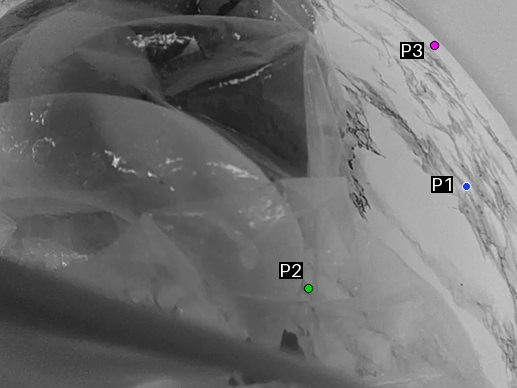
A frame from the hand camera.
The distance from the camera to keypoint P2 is 0.153 m.
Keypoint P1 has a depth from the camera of 0.227 m.
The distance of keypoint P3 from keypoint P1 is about 0.258 m.
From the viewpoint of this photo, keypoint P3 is 0.360 m away.
